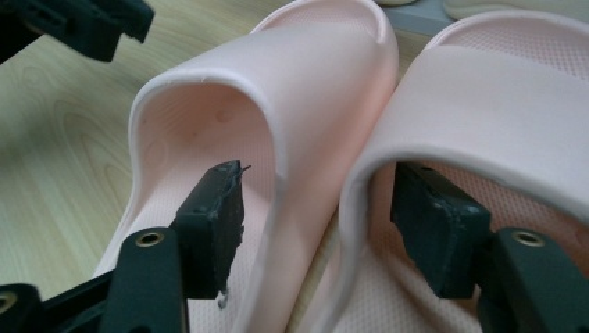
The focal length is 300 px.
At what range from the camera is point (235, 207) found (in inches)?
3.43

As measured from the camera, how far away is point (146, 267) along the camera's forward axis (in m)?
0.06

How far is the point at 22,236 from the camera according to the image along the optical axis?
0.645 ft

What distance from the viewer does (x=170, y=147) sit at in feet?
0.53

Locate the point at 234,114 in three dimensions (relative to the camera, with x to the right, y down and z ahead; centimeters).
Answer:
(-3.5, -3.1, 17.9)

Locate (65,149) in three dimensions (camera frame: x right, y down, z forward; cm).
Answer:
(-17.7, -1.4, 23.2)

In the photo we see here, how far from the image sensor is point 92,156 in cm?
22.0

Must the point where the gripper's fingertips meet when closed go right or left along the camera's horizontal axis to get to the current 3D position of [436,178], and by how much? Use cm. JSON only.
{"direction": "right", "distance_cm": 3.1}

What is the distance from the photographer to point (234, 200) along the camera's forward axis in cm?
8.6

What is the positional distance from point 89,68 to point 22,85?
3.13 inches

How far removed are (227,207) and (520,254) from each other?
6.6cm

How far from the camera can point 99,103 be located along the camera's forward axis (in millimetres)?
252

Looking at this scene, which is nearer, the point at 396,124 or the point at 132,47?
the point at 396,124

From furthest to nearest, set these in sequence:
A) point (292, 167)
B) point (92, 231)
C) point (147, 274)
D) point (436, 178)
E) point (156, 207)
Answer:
point (92, 231)
point (156, 207)
point (292, 167)
point (436, 178)
point (147, 274)

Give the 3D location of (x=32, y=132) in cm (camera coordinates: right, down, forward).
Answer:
(-22.2, -3.0, 25.5)

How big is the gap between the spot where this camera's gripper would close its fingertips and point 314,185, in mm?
12

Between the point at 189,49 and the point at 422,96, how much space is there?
224 millimetres

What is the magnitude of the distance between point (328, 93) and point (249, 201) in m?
0.07

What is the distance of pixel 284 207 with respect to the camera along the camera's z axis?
101mm

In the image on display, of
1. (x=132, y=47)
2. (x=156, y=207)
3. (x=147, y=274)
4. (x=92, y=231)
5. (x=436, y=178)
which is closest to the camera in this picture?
(x=147, y=274)

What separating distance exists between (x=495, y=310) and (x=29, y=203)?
10.73 inches

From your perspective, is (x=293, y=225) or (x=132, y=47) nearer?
(x=293, y=225)

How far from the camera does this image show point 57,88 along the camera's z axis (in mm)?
282

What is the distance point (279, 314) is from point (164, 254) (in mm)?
80

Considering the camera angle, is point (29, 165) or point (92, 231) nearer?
point (92, 231)

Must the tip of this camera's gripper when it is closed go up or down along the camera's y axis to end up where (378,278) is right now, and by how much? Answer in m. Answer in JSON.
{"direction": "down", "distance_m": 0.040}

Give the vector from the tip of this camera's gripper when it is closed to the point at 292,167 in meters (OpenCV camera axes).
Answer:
(-0.009, -0.008, -0.005)
